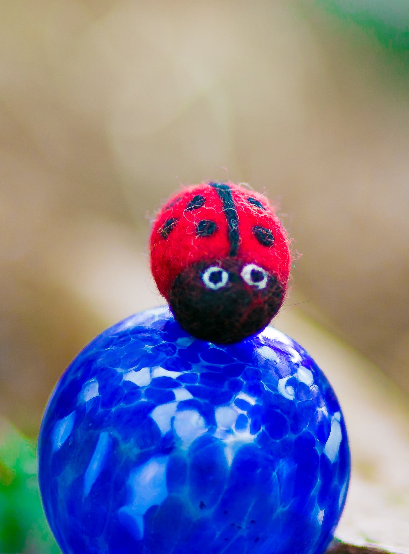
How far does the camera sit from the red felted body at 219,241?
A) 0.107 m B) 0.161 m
B
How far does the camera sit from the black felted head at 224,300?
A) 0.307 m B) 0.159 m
B
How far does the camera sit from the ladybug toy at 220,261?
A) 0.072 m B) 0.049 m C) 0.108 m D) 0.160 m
D
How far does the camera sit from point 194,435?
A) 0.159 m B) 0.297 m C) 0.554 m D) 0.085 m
A
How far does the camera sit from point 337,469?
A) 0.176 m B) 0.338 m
A
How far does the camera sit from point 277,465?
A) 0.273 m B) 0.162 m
B
